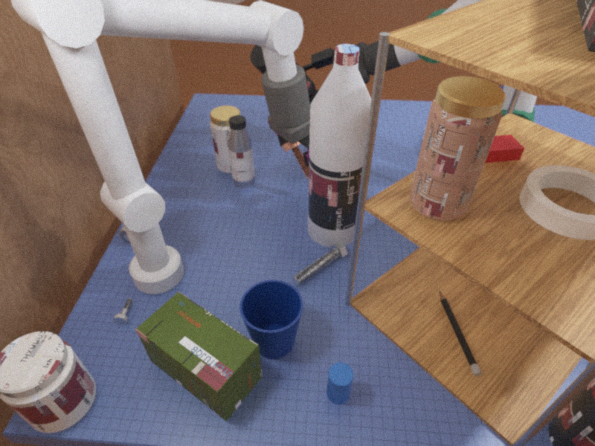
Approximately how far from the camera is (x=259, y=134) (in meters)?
0.954

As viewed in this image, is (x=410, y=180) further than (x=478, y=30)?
Yes

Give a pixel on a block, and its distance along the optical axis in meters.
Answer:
[504,149], 0.526 meters

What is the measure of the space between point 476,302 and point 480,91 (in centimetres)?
34.1

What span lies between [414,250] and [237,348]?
355 mm

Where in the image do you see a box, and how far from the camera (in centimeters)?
(201,354), 46.6 centimeters

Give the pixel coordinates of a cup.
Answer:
(272, 314)

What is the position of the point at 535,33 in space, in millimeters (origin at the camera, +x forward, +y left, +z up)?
(349, -200, 160)

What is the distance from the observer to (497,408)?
1.615 ft

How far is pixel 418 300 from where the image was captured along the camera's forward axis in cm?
60.6

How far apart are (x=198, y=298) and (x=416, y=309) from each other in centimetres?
31.8

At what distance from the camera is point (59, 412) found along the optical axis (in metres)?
0.455

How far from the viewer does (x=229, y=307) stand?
60.5 cm

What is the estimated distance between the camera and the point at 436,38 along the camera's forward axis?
342mm

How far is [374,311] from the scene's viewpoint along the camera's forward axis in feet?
1.943

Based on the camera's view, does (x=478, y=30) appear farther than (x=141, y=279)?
No

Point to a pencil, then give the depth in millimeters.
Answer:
(460, 337), 551 millimeters

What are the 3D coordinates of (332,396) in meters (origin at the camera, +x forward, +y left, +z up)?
(0.492, -0.042, -0.206)

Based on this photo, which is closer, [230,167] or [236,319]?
[236,319]

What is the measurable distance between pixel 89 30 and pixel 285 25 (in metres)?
0.261

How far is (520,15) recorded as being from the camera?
0.384 metres
